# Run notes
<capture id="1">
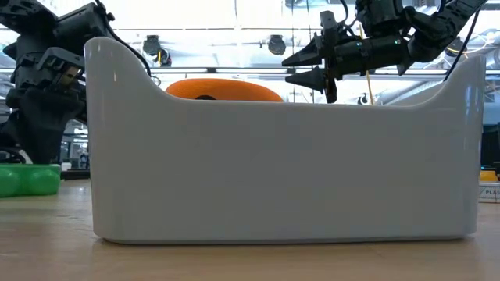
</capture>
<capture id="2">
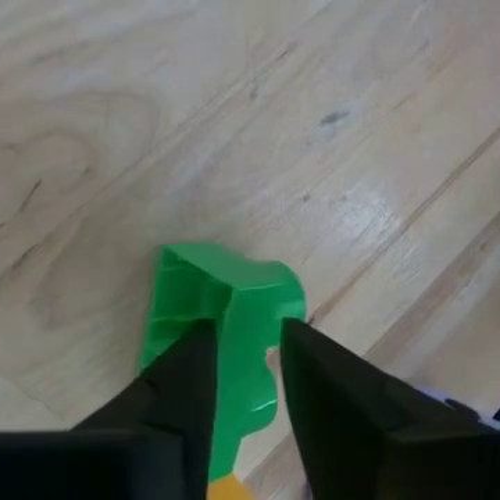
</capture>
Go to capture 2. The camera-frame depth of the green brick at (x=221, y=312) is 0.102 m.
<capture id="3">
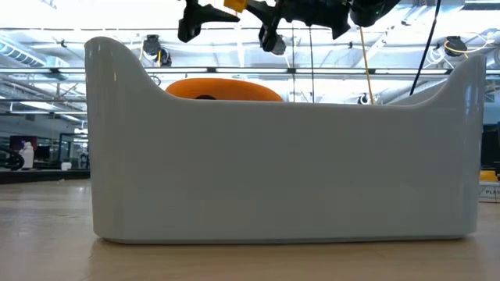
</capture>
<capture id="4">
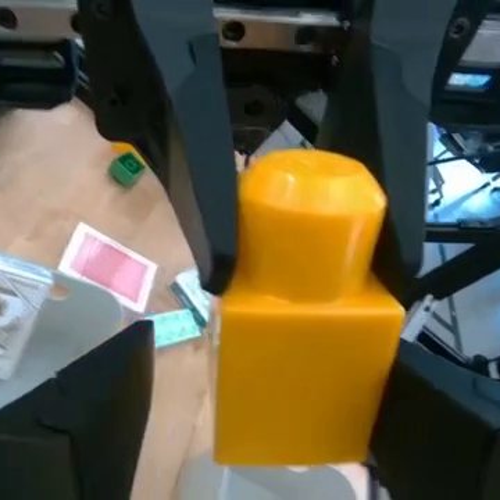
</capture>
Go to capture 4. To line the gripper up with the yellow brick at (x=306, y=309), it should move 0.007 m to the right and 0.021 m up.
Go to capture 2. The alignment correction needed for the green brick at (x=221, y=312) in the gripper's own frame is 0.006 m to the left and 0.008 m up.
